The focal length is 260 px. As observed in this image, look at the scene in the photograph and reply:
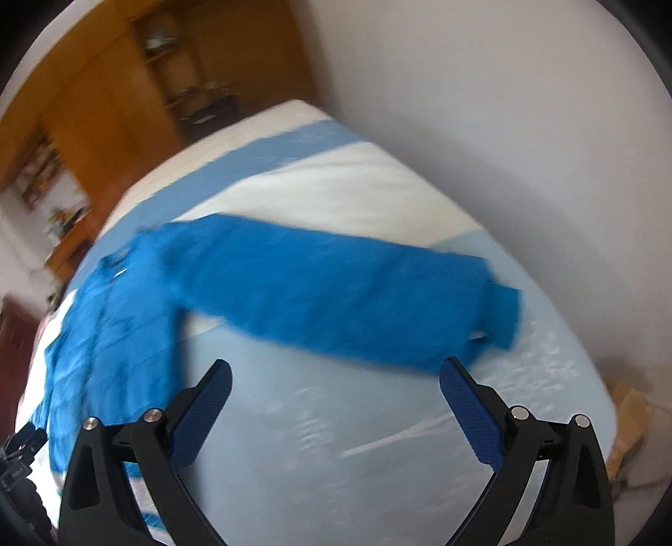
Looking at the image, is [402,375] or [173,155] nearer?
[402,375]

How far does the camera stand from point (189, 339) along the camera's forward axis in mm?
265

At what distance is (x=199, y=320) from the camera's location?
27.9 cm

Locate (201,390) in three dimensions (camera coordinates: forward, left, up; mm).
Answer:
(77, 48, -37)

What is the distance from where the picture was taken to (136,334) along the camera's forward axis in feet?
0.891

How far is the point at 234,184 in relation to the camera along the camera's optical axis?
48.3 centimetres

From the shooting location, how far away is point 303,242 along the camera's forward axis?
0.975 feet

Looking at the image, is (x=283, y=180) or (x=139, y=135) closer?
(x=283, y=180)

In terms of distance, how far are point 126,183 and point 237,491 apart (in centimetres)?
240.9

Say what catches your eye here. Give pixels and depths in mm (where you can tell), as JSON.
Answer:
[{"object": "cardboard box", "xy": [630, 416]}, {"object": "white wall", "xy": [504, 126], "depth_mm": 582}]

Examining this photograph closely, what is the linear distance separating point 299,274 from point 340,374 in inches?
4.47

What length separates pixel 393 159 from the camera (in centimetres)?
40.1

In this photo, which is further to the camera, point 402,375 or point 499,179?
point 499,179

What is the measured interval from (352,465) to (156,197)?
0.861m

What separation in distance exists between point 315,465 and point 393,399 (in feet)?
0.264

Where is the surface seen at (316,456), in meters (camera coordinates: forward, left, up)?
(0.167, 0.016, -0.132)

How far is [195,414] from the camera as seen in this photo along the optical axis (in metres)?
0.070

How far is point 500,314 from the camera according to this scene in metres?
0.185
